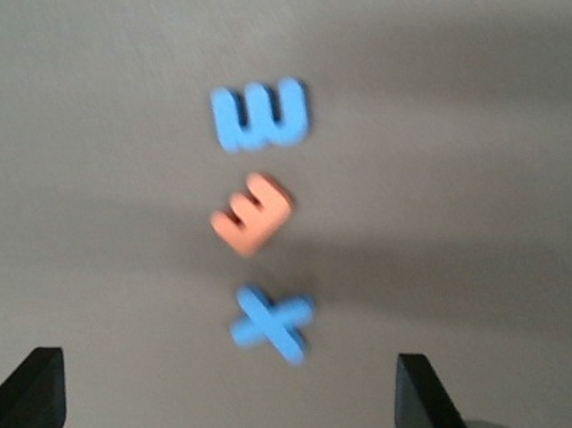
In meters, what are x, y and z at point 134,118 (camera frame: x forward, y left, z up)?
(0.195, 0.053, 0.034)

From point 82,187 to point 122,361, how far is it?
0.07 m

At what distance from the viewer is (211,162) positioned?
195 mm

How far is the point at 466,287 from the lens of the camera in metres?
0.19

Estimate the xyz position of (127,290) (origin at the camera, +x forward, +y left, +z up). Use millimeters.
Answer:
(208, 58, -28)

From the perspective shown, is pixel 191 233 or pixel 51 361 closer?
pixel 51 361

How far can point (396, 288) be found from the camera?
194mm

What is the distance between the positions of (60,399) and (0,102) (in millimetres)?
112

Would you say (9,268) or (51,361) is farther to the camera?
(9,268)

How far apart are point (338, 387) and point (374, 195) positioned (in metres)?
0.07

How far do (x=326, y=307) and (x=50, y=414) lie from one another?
0.09 metres

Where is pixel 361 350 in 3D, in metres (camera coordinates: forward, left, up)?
(0.200, -0.026, -0.047)

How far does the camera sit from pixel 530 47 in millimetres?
175

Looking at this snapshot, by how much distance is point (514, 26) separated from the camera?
0.572 feet

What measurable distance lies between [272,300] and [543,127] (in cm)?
10.6

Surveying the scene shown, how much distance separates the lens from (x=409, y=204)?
0.619 ft

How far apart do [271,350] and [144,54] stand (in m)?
0.11

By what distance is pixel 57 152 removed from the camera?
0.20 metres

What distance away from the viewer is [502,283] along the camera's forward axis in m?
0.19

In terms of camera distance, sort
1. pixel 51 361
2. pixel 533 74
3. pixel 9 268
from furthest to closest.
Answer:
pixel 9 268 → pixel 533 74 → pixel 51 361

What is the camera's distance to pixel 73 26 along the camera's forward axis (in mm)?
192

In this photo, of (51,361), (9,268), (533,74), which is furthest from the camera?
(9,268)

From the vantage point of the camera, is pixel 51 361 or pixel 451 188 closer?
pixel 51 361
